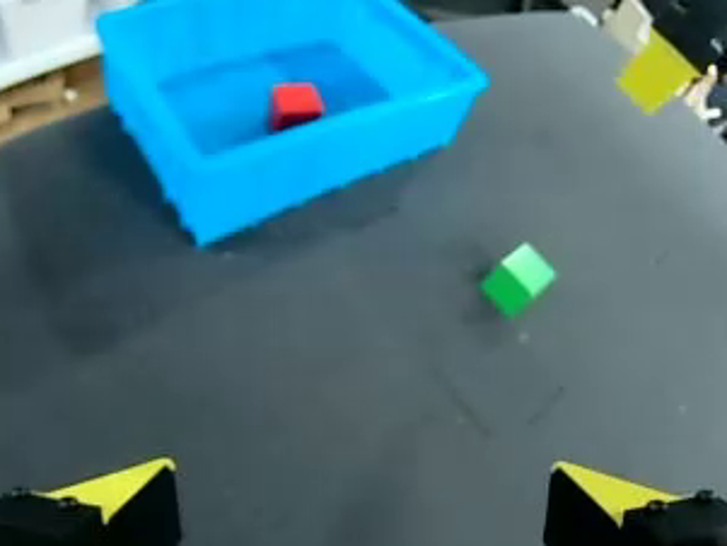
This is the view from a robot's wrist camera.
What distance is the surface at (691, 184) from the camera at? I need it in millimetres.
~509 millimetres
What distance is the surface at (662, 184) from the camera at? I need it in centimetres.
~48.2 centimetres
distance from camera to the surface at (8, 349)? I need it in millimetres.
~218 millimetres
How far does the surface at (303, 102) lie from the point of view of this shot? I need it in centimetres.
~32.8 centimetres
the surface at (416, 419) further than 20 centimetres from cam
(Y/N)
Y
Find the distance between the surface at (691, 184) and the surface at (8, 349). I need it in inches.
~26.0 inches
